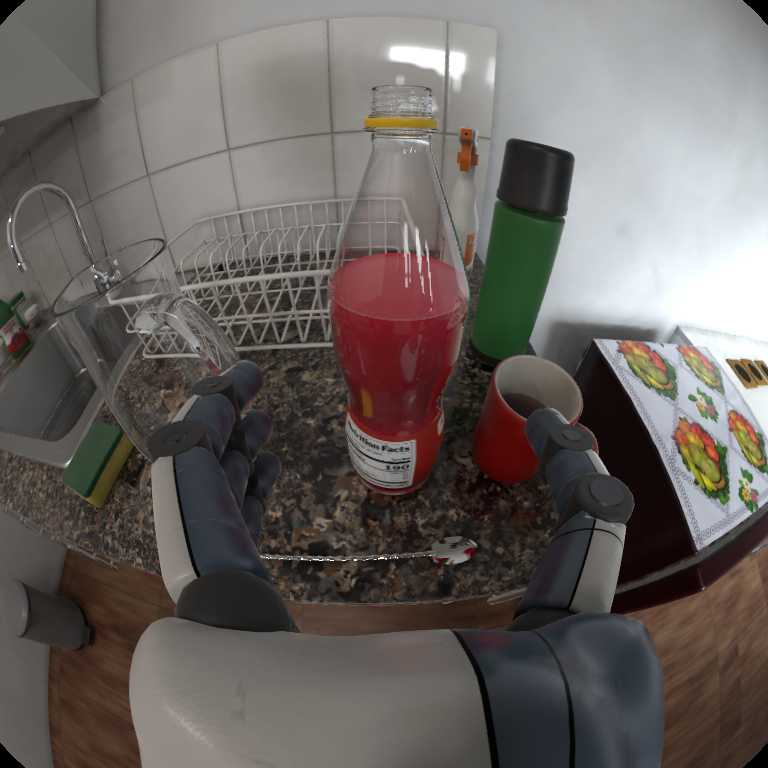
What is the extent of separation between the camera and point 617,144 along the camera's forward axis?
405 millimetres

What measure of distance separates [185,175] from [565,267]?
87.7 centimetres

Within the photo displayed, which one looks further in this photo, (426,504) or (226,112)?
(226,112)

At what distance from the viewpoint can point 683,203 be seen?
1.510 ft

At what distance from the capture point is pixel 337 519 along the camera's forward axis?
255 mm

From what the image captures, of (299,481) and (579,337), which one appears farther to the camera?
(579,337)

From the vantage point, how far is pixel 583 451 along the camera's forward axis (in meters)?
0.10

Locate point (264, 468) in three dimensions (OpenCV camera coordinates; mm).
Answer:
(-54, 38, 133)

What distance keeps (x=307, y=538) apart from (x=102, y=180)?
0.84 metres

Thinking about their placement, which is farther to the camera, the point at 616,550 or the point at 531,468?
the point at 531,468

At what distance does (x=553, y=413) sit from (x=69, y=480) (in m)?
0.45

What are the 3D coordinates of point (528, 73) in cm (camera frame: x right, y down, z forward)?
(26.5, -56.9, 33.5)

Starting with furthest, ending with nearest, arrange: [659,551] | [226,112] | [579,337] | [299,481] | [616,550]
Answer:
[579,337], [226,112], [659,551], [299,481], [616,550]

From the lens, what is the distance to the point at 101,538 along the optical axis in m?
0.21

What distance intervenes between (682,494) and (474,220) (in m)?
0.56

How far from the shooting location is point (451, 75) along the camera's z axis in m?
0.36

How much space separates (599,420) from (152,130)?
111.1 centimetres

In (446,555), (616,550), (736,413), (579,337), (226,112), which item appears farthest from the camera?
(579,337)

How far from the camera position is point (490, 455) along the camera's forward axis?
25.8 cm

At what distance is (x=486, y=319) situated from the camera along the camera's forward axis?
347 millimetres

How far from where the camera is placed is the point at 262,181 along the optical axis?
1.629 ft

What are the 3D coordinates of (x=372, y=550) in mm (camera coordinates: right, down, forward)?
(-9, 137, 236)

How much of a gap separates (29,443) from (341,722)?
0.63m
